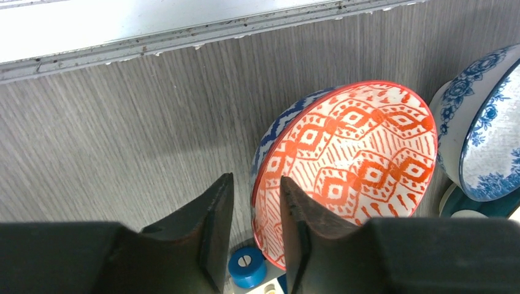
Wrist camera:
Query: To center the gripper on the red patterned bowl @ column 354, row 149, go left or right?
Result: right
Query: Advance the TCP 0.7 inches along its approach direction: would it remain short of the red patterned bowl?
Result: Yes
